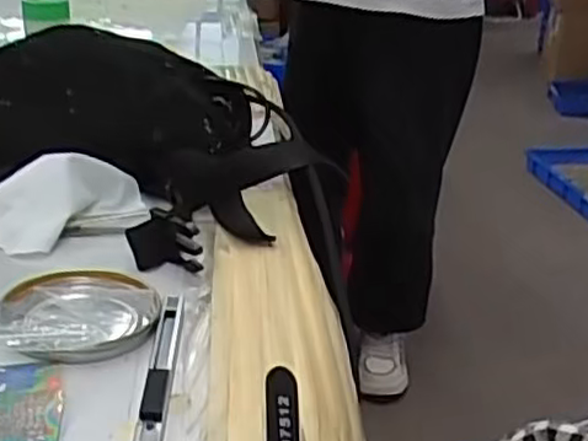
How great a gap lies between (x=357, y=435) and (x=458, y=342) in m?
1.525

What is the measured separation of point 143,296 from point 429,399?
4.587ft

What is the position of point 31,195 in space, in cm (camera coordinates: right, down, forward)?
(-16.6, -1.6, 51.4)

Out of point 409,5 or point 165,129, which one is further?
point 409,5

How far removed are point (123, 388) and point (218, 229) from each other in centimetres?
17.7

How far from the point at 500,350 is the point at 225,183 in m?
1.463

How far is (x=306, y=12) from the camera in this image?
1.457m

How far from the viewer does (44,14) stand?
0.853 meters

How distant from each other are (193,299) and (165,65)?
0.216 m

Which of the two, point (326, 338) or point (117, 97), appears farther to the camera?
point (117, 97)

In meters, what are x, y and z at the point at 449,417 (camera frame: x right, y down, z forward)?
(0.324, 0.411, 1.736)

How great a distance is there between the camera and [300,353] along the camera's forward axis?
15.03 inches

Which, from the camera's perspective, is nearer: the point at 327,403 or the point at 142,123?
the point at 327,403

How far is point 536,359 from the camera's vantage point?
1888 millimetres

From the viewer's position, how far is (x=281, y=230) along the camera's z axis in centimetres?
52.9

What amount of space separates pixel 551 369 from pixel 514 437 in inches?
67.87

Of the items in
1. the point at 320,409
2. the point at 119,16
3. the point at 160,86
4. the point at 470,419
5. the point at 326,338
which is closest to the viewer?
the point at 320,409

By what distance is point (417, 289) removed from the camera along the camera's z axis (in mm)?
1734

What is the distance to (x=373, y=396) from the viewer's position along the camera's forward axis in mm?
1702

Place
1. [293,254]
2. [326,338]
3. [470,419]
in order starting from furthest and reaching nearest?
1. [470,419]
2. [293,254]
3. [326,338]

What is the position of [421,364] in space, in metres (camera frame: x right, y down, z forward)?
(0.271, 0.307, 1.774)

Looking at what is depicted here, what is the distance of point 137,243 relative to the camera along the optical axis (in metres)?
0.469

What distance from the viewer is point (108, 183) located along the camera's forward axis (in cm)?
54.4
